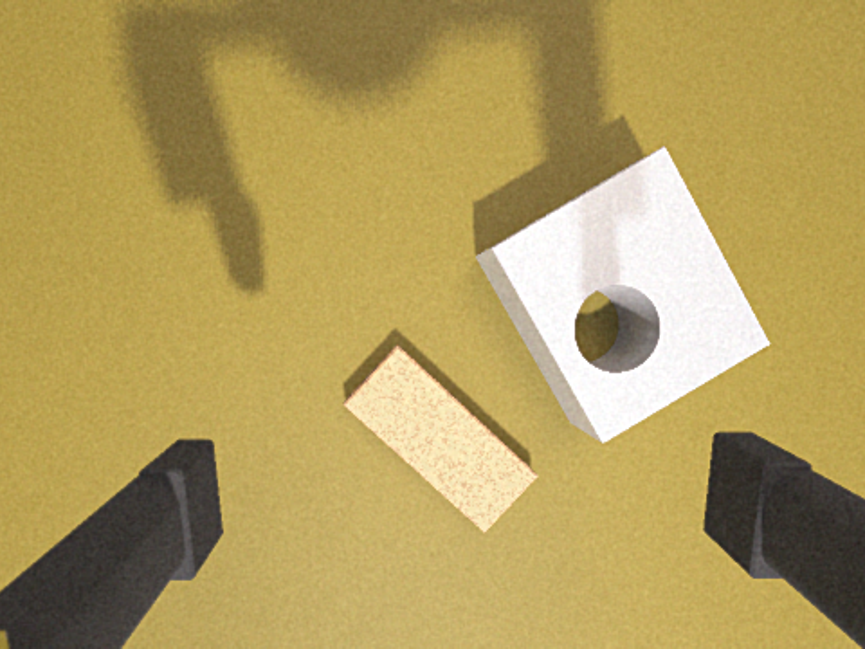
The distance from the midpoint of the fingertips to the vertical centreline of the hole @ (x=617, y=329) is 2.8 inches.
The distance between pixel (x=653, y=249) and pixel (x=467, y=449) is 3.8 inches.
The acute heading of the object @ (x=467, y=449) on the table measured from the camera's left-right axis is 43°.
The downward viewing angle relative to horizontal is 83°.
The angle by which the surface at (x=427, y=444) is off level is 0°.
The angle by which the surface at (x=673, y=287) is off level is 0°.
